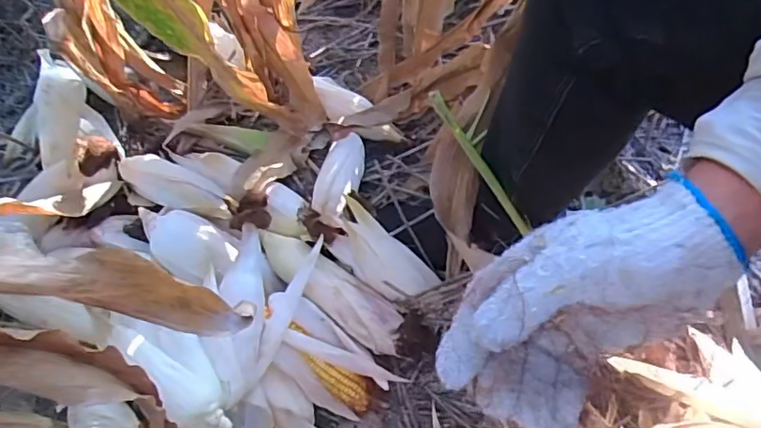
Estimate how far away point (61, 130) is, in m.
0.696
